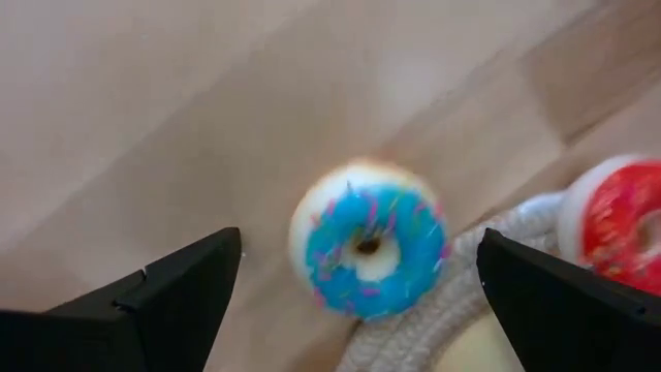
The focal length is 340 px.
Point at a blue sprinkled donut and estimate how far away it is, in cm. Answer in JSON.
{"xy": [370, 248], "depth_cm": 10.8}
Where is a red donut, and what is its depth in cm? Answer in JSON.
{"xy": [609, 223], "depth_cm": 9.5}
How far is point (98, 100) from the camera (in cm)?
9.7
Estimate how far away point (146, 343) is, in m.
0.061
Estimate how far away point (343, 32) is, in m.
0.102
